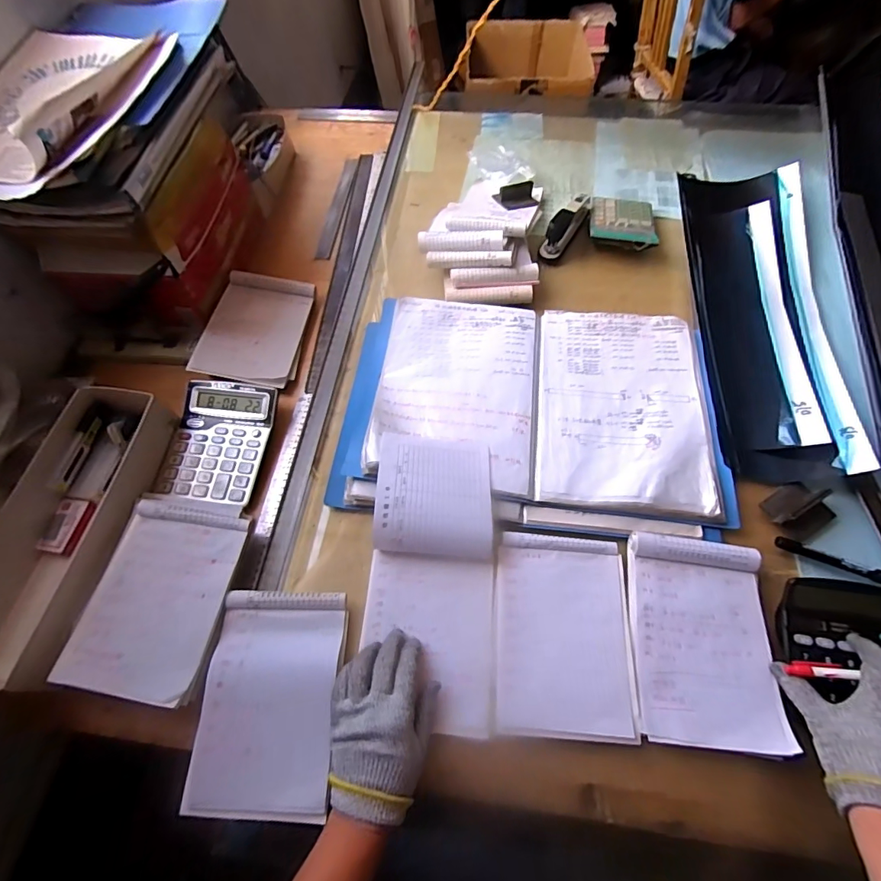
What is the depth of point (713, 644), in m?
0.460
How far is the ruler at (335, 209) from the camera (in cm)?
86.1
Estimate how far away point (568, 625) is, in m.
0.474
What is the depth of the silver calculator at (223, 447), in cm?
59.6
